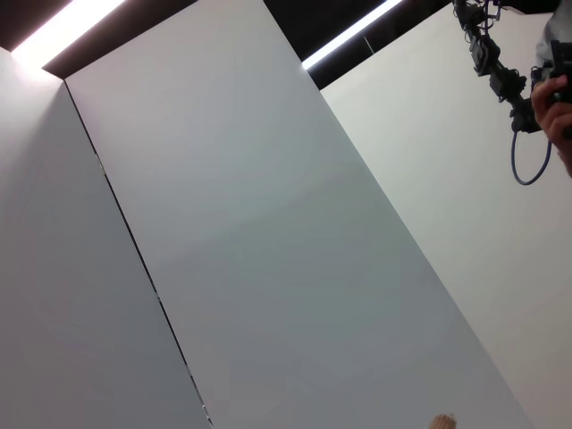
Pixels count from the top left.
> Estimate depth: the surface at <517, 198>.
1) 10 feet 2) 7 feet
2) 7 feet
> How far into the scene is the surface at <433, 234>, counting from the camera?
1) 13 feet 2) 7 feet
2) 7 feet
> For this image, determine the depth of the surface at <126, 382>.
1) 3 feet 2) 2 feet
1) 3 feet
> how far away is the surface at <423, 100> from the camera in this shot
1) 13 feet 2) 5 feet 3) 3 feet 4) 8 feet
4) 8 feet
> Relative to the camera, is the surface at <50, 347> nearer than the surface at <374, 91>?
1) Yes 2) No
1) Yes
